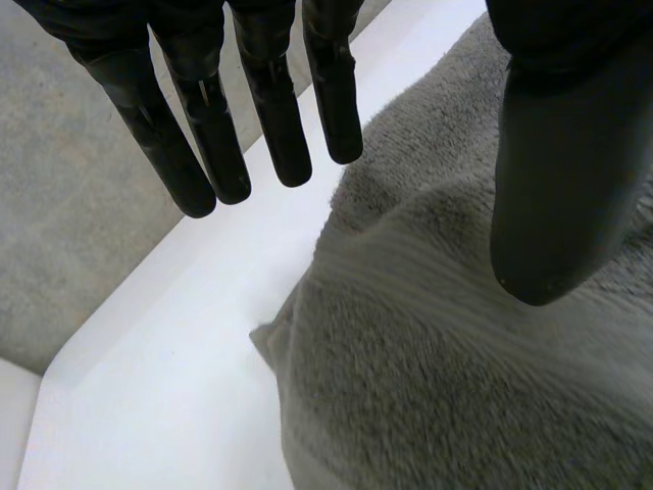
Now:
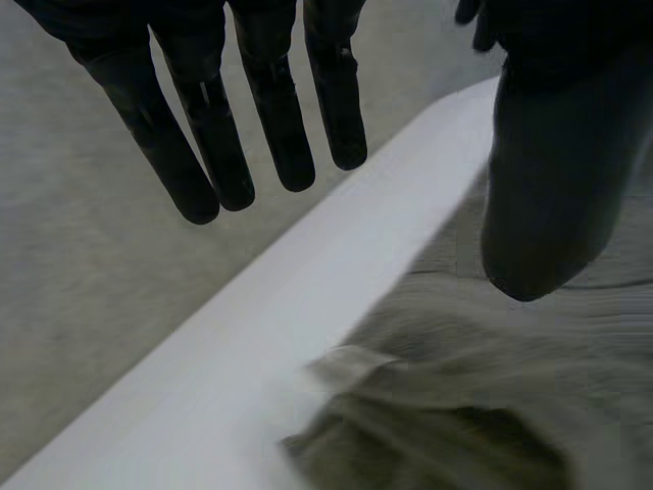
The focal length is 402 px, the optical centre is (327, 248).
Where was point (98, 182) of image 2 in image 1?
out of view
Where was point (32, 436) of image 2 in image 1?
[157, 220]
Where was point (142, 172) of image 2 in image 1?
out of view
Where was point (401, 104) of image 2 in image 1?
out of view
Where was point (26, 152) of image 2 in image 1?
out of view
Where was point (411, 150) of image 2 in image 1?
out of view
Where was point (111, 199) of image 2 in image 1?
out of view
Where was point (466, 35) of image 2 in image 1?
out of view
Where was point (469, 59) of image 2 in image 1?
out of view
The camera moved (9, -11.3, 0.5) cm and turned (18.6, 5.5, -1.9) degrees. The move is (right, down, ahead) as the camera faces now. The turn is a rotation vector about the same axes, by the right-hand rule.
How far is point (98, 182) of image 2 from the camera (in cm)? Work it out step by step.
Same point in image 1: out of view, so can't triangulate
Depth by eye ≈ 55.1 cm
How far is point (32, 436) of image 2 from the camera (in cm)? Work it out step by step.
Same point in image 1: (157, 220)
Lens distortion: small
With the camera's turn undone = (157, 220) rotated by (-18.6, -5.5, 1.9) degrees = (102, 348)
Disparity in y = 348 − 436 = -88 px
Pixels from centre = 348 − 248 = 100 px
Depth = (focal length × move down − pixels from centre × move ahead) / disparity = (402 × (-11.3) − 100 × 0.5) / (-88) = (-4542.6 − 50) / (-88) = -4592.6 / (-88) = 52.2 cm
